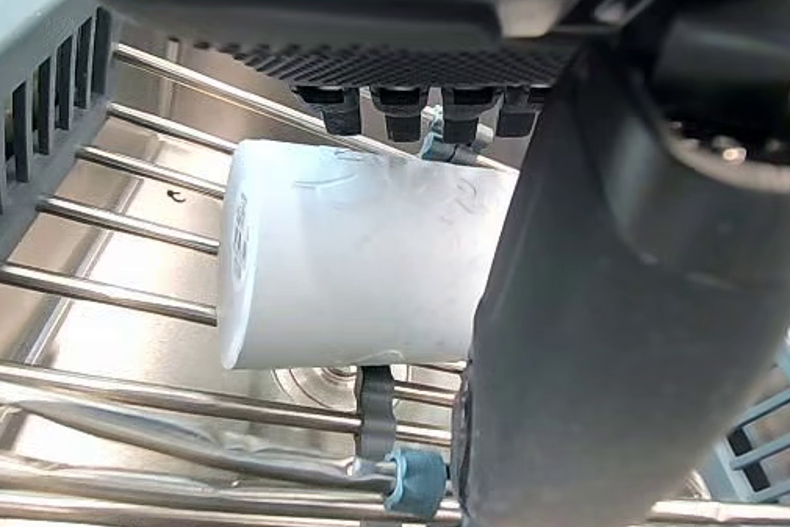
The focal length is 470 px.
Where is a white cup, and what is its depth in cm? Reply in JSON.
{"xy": [348, 272], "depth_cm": 12.9}
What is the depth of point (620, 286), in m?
0.051
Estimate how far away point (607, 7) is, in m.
0.050
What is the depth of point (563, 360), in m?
0.060
